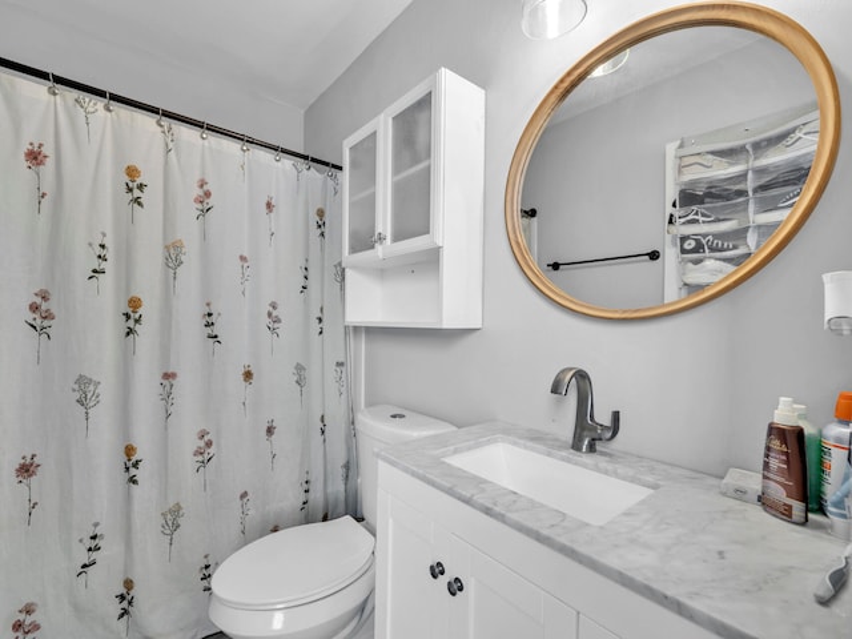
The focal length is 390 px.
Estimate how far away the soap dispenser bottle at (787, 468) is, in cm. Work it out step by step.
Opposite edges: (784, 396), (784, 520)
True span ≈ 19.5 cm
Span in the image = 520 - 396 = 124 px
Distance from the camera = focal length × true span / span in the image = 390 × 19.5 / 124 = 61.3 cm
